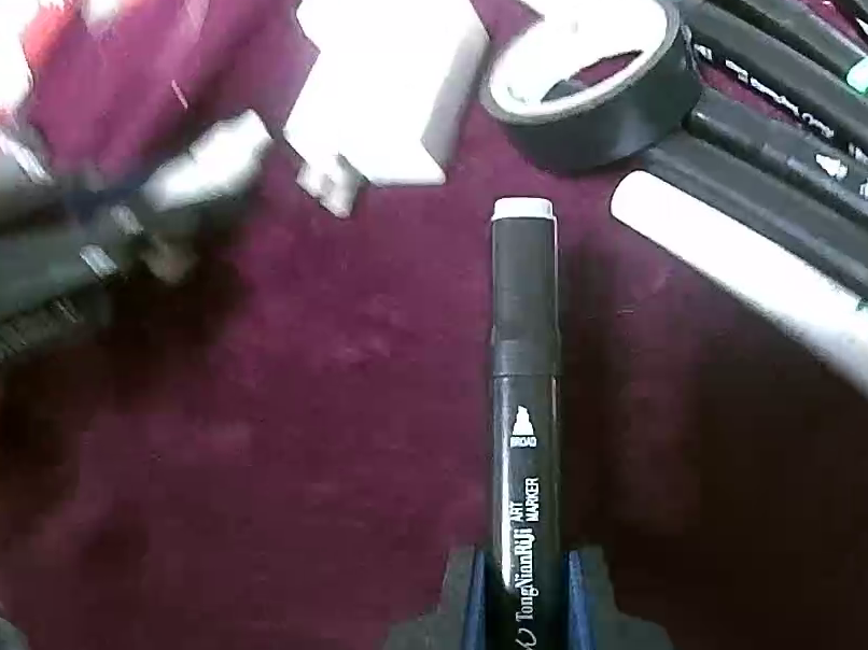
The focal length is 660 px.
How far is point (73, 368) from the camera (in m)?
0.227
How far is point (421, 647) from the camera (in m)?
0.090
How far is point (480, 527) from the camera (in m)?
0.155
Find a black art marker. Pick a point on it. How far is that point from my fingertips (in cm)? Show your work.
Where the fingertips would meet: pixel (520, 584), depth ≈ 12.9 cm
Black art marker: pixel (525, 608), depth ≈ 11.3 cm
Forward = object depth − fingertip depth = 11.3 − 12.9 = -1.6 cm
Right of the fingertips ≈ 0.1 cm
Down from the fingertips ≈ 0.0 cm
Straight-line distance = √(forward² + right² + down²) = √((-1.6)² + 0.1² + 0.0²) = 1.6 cm
